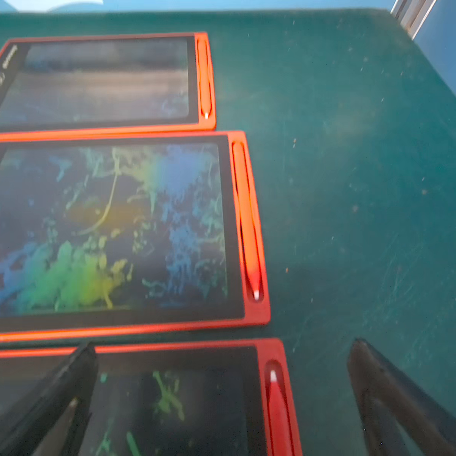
For the fingertips to be even with the stylus at <276, 407>, the arm must advance 1.6 cm.
Pointing the fingers straight at the stylus at <276, 407> calls for a shift of 2.6 cm to the right and 5.6 cm down.
